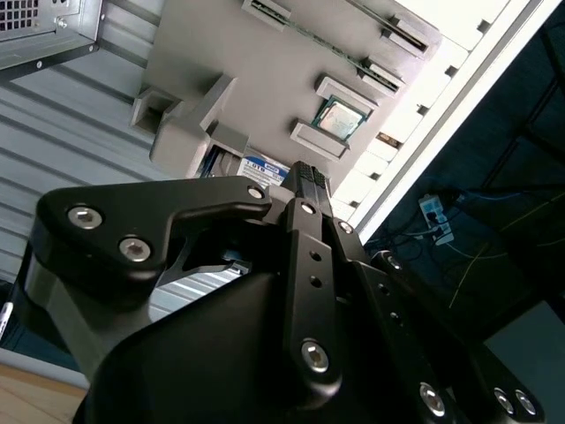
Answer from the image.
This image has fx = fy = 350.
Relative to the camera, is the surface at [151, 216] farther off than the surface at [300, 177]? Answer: no
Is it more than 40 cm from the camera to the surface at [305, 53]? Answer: no
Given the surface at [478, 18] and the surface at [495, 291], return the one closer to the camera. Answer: the surface at [478, 18]
